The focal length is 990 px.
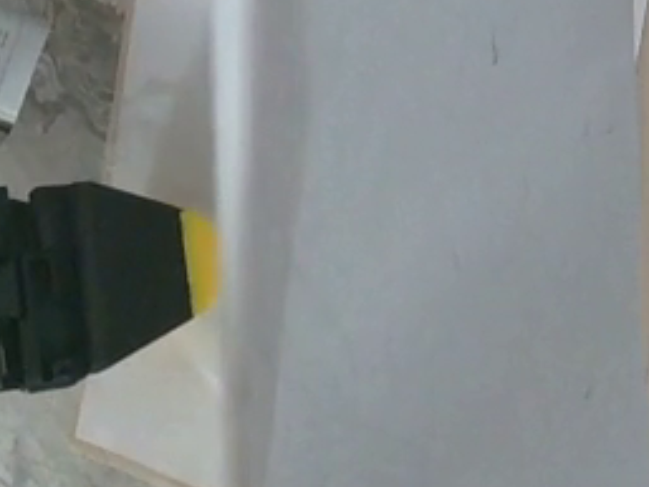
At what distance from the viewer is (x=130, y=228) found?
0.987 ft

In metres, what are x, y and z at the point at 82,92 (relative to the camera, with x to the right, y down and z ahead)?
(-0.109, -0.068, 0.434)

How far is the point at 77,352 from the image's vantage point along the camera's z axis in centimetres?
29.8

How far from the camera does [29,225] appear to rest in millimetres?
297

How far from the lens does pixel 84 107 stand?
43.3 cm

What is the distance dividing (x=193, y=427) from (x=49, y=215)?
0.463 ft

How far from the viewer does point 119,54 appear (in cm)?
42.2

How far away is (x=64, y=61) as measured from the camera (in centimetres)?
44.0

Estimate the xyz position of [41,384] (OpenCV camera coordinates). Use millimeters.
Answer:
(-87, 43, 297)

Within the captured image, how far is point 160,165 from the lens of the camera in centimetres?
41.1

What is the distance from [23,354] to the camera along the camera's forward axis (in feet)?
0.96

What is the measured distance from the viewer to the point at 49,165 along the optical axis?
44.6 cm

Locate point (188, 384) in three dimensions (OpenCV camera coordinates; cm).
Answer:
(-5.7, 5.8, 40.5)
